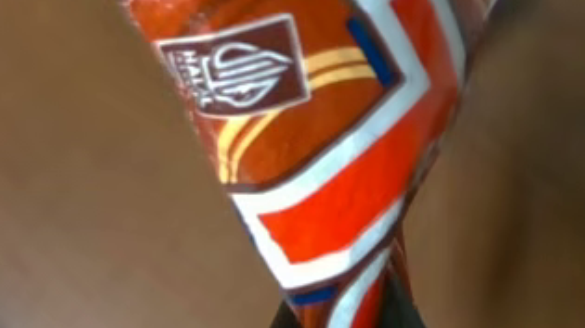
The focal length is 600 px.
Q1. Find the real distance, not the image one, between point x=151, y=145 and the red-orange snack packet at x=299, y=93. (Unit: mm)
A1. 223 millimetres

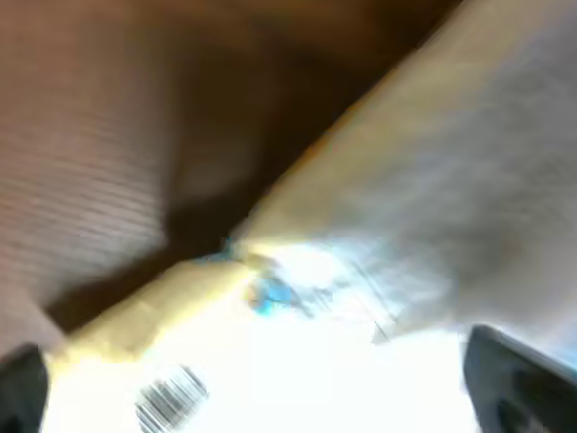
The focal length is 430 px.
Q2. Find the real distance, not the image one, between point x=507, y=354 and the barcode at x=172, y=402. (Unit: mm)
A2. 91 millimetres

